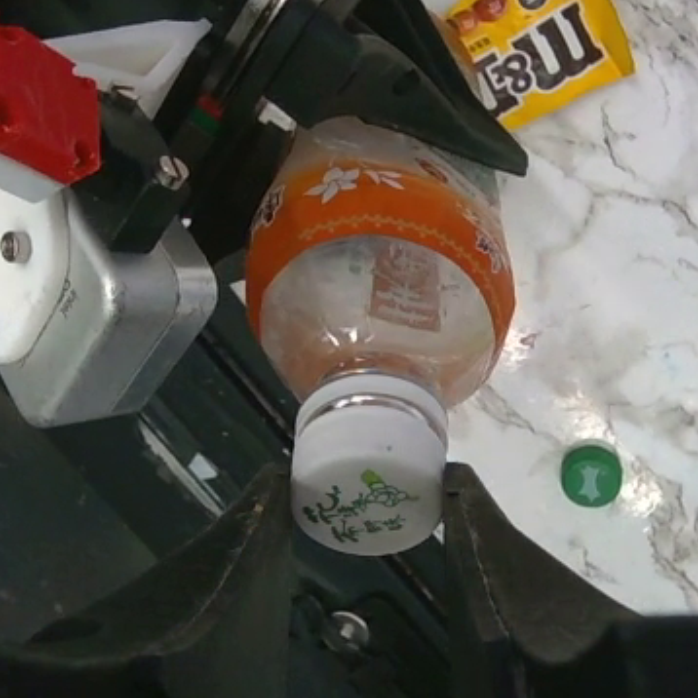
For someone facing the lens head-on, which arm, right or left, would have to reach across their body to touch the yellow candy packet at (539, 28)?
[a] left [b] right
[b]
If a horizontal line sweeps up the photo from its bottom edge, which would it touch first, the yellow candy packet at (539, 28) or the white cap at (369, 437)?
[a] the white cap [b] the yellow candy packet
[a]
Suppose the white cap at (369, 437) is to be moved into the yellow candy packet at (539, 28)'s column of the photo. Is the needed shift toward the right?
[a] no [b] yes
[b]
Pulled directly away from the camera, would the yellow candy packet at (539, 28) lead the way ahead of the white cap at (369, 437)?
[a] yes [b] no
[a]
